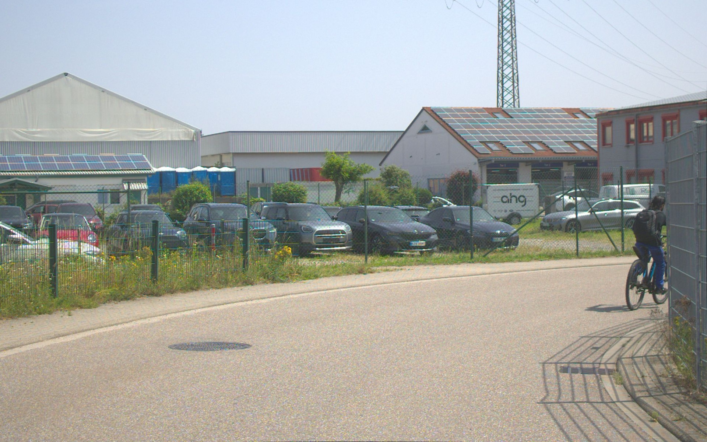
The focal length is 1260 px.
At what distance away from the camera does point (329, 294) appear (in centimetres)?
1971

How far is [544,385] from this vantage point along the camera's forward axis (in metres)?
10.8

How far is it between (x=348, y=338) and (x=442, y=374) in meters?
2.92

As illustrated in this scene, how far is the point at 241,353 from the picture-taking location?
12.6 m

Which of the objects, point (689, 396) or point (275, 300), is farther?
point (275, 300)

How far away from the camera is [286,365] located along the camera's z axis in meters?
11.7

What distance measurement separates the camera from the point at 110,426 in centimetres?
859

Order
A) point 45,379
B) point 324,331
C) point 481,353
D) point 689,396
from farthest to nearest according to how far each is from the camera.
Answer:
point 324,331, point 481,353, point 45,379, point 689,396

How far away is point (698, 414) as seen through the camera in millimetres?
8969

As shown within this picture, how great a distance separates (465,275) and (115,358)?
12317 mm

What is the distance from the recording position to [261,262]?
2155 centimetres

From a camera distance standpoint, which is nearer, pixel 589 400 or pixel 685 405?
pixel 685 405

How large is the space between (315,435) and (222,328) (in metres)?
6.70

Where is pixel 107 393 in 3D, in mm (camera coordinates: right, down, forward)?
(-1914, 1385, 9908)

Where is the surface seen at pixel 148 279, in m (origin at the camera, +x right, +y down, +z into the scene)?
(-2.94, 0.90, 18.31)

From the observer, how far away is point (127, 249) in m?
18.0

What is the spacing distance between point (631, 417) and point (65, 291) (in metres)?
9.42

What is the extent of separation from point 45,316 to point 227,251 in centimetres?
840

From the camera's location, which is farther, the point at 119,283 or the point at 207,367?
the point at 119,283

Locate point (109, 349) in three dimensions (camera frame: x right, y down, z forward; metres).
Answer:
(-2.44, 1.34, 12.74)

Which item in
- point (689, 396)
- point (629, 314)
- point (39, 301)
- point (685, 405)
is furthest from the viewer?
point (629, 314)

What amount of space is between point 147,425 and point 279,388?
1958 mm

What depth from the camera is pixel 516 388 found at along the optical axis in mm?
10525
